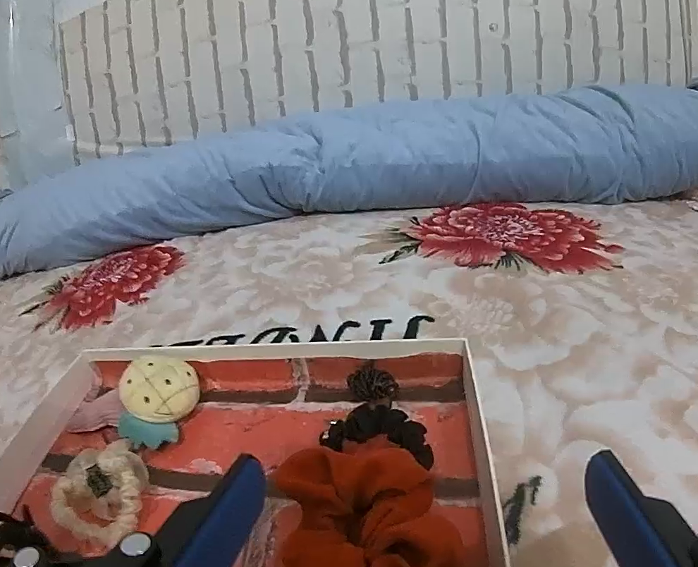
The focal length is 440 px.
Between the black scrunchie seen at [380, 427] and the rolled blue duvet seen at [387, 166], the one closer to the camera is the black scrunchie.
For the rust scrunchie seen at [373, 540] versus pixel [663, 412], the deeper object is pixel [663, 412].
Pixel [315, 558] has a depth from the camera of 6 inches.
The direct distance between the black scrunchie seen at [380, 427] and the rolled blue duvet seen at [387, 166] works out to 19 inches.
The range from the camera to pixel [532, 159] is 24 inches.
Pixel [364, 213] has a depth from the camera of 27 inches.
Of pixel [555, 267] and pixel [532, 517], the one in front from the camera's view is pixel [532, 517].
